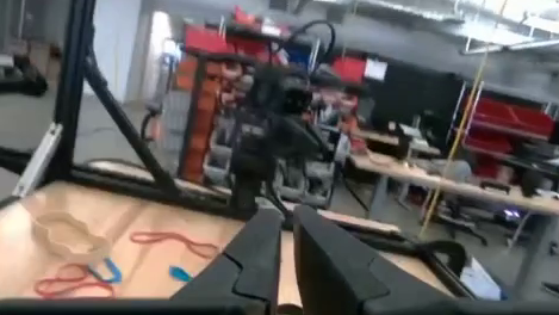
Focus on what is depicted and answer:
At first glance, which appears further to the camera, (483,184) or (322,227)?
(483,184)

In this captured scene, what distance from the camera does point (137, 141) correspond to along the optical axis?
2.297 feet

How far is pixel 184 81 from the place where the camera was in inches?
102.32

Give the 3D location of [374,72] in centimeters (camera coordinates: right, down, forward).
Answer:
(98.5, -89.1, 412.4)

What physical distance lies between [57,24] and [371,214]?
3834 millimetres

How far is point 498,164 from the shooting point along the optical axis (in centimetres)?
297.5

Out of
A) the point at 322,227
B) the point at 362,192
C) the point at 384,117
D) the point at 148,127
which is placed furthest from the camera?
the point at 384,117

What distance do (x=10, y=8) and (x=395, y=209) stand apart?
445.6cm

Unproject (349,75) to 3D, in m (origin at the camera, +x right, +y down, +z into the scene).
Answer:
(0.419, -0.494, 2.375)

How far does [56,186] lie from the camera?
2.182 feet

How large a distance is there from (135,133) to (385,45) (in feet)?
13.425

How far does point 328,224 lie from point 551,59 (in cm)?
495.5

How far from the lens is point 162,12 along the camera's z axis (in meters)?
4.300

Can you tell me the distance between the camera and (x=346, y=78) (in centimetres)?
231.3

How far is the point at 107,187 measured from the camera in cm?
70.8

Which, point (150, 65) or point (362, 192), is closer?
point (362, 192)

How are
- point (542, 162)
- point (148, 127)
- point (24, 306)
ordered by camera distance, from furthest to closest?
point (148, 127)
point (542, 162)
point (24, 306)

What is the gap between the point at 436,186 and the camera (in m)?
2.267

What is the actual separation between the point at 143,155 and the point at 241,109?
0.717 ft

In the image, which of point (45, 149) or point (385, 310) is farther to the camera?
point (45, 149)

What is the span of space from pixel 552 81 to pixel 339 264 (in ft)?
16.333

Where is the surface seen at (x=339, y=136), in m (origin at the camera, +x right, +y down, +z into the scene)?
(0.334, -0.120, 2.244)

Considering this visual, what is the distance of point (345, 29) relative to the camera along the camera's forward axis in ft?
14.287
